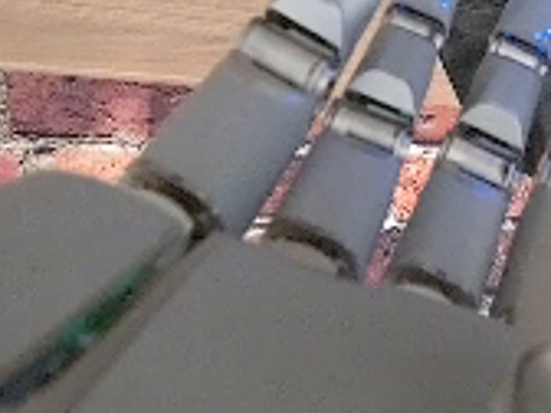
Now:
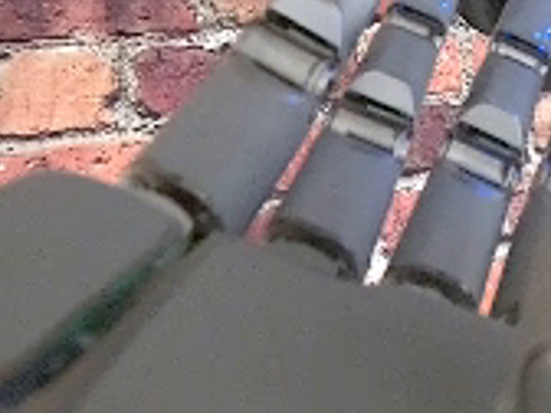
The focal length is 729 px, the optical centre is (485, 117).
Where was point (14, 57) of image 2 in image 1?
[58, 151]
